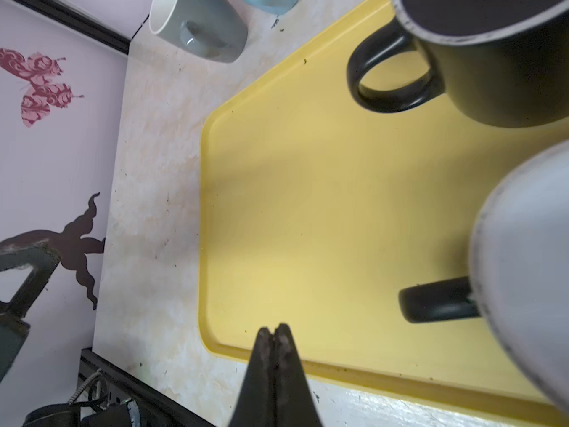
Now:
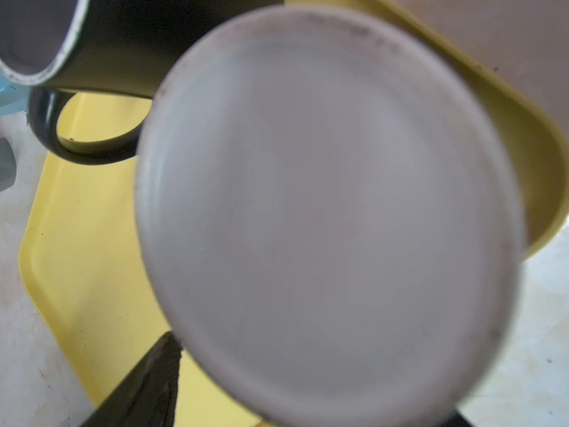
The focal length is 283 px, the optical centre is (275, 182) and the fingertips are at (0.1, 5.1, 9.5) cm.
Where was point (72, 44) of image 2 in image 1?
[498, 37]
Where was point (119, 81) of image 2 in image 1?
[456, 69]
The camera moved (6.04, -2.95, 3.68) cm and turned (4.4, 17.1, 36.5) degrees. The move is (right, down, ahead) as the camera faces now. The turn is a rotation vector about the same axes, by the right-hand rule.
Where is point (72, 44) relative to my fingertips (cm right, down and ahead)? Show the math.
In image 1: (498, 37)
Lens distortion: small
Corrected for the turn = (498, 37) rotated by (-4.4, -17.1, -36.5) degrees = (286, 13)
Parallax in x = 286 − 72 = 214 px
Pixels from centre = 286 − 275 = 11 px
Depth = (focal length × move right − pixels from centre × move ahead) / parallax = (283 × 6.04 − 11 × 3.68) / 214 = (1709.32 − 40.48) / 214 = 1668.84 / 214 = 7.8 cm
Right of the camera ≈ -5.6 cm
Down from the camera ≈ -3.5 cm
Offset = (right, down, depth) − fingertips = (-5.6, -3.5, 7.8) − (0.1, 5.1, 9.5) = (-5.7, -8.6, -1.7) cm
If I closed now, would that point be between the fingertips? no
